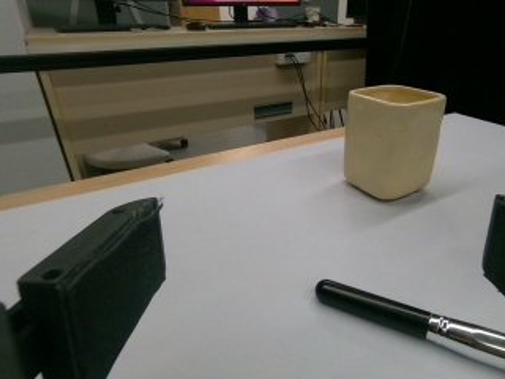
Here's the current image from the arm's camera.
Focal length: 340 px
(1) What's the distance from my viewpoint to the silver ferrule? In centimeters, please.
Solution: It's roughly 19.8 cm from the lens.
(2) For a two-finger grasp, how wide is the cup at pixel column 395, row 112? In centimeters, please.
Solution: The cup at pixel column 395, row 112: about 9.9 cm.
